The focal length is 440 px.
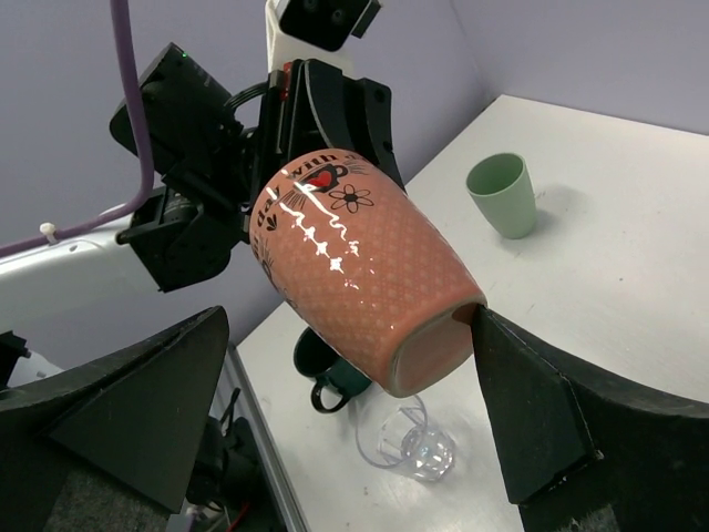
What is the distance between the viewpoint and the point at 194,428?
12.1cm

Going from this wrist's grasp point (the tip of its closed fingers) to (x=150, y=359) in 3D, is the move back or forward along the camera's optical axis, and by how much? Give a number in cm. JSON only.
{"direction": "back", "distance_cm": 5.2}

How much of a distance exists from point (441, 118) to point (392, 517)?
2.273 feet

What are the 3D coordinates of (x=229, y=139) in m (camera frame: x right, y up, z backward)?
(-0.089, 0.083, -0.290)

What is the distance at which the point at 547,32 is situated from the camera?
0.64m

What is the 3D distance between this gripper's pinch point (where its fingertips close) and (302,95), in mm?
137

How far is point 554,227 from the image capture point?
593mm

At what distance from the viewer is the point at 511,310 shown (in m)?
0.55

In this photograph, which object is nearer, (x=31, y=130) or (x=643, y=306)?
(x=643, y=306)

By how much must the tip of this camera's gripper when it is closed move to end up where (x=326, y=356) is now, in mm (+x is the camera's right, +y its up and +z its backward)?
(-48, -114, -475)

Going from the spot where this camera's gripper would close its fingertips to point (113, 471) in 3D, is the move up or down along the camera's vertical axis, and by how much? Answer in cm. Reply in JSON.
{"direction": "down", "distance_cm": 2.2}

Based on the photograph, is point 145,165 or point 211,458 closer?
point 145,165

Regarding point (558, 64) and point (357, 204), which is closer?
point (357, 204)

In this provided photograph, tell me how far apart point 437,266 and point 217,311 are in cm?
7.3

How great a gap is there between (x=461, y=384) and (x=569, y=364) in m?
0.46

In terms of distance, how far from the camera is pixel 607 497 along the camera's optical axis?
0.07m

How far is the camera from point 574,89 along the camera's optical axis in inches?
26.73

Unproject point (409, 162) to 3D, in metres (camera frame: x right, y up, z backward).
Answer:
(0.092, 0.201, -0.867)

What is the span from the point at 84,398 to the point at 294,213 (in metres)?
0.10

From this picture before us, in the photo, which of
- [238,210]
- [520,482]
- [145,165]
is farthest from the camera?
[238,210]

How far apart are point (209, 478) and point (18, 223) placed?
0.45 meters

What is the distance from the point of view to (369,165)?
183mm

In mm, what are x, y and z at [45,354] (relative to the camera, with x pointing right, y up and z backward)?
(-514, -147, -697)

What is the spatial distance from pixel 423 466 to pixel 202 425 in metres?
0.43

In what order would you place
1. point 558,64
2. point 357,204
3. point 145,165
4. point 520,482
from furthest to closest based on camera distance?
point 558,64 → point 145,165 → point 357,204 → point 520,482

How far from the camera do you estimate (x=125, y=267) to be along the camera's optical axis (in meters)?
0.32

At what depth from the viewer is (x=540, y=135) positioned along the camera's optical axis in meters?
0.71
